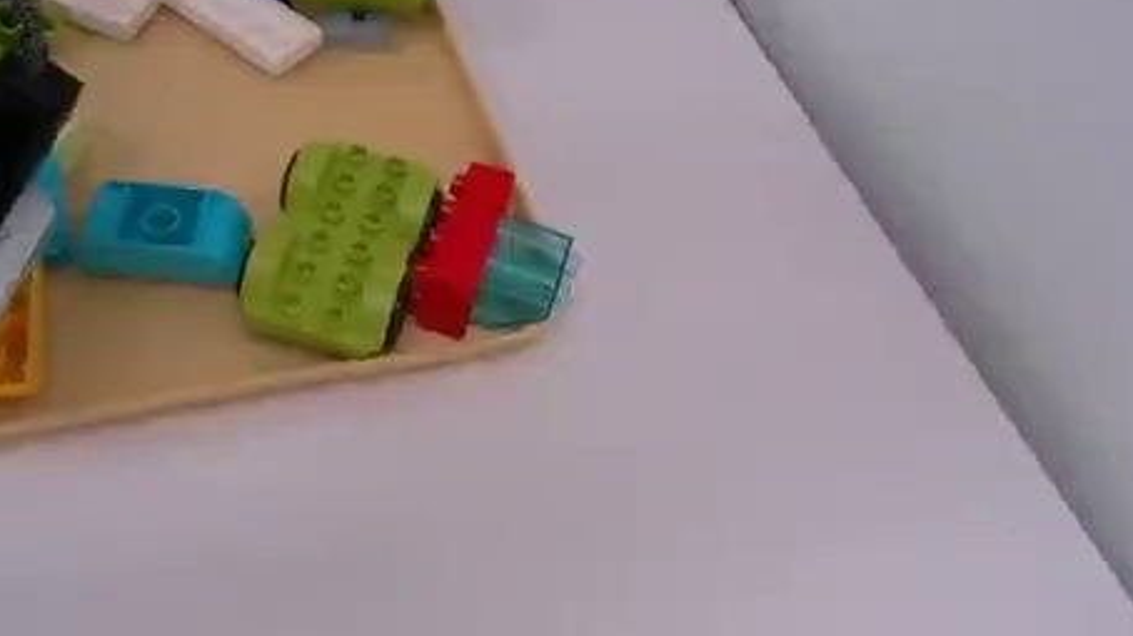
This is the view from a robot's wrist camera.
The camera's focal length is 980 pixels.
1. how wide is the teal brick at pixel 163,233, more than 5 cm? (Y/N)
N
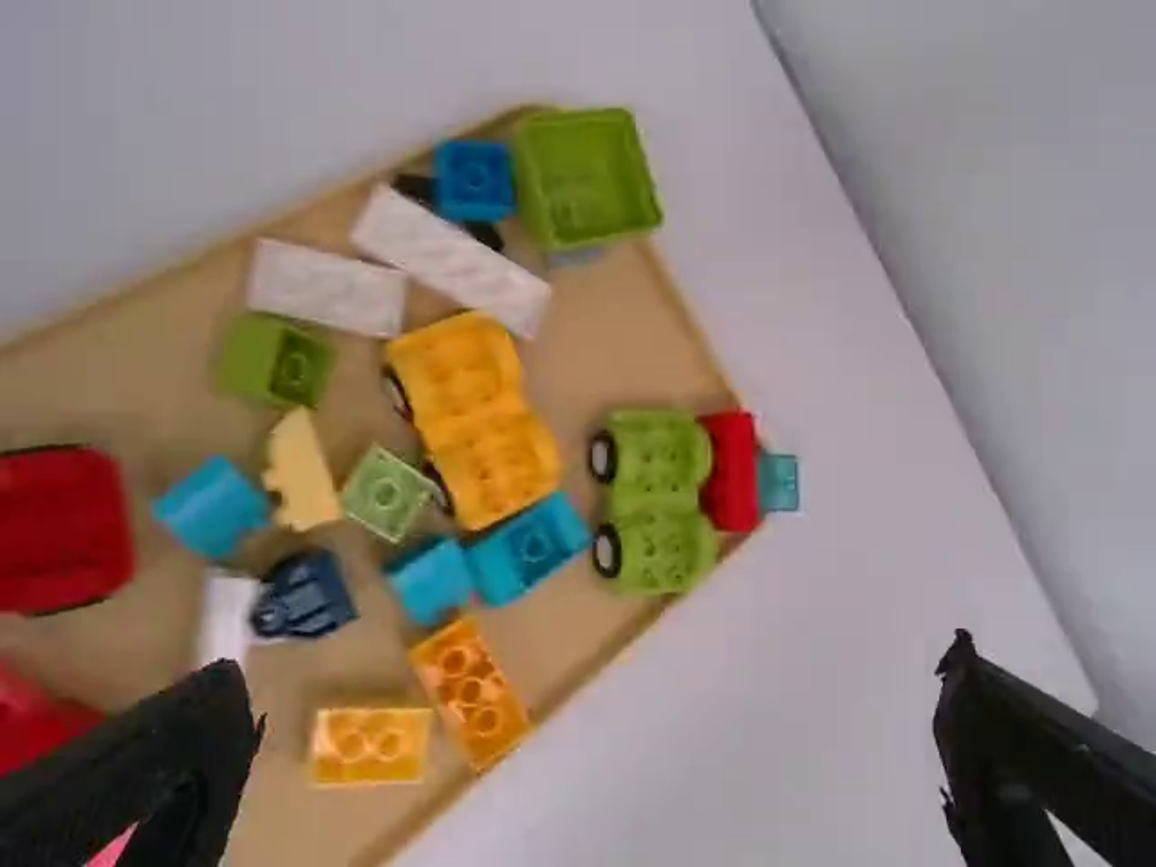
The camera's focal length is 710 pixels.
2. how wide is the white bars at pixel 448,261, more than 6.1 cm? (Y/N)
N
